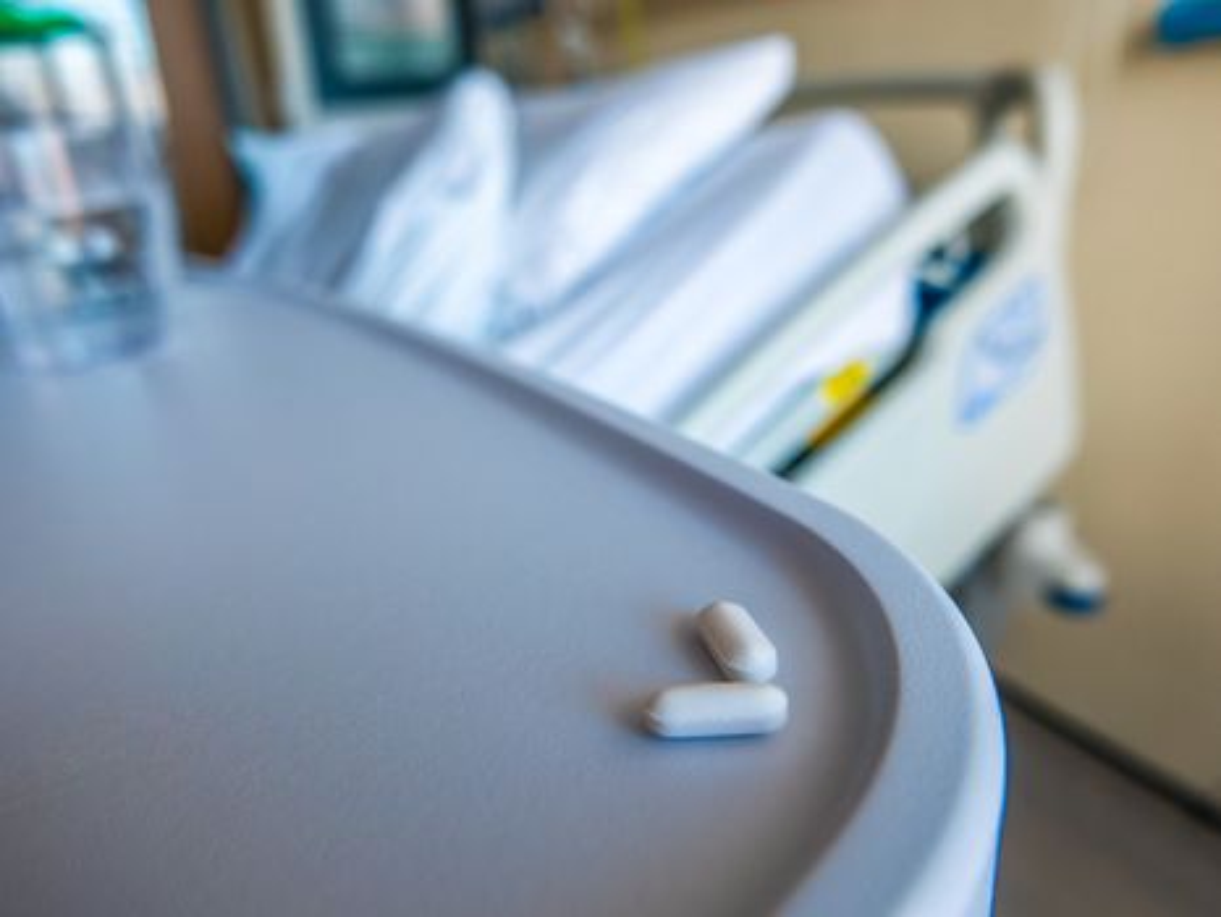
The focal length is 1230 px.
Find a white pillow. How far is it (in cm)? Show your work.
Location: (632, 163)
Edges: (501, 286), (782, 37)
Apparent span = √((782 − 501)² + (286 − 37)²) = 375 px
Real span ≈ 50.0 cm
Distance = focal length × real span ÷ apparent span = 1230 × 50.0 ÷ 375 = 164.0 cm
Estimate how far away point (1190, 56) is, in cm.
156.5
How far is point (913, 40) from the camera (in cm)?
191.5
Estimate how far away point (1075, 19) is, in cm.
166.8
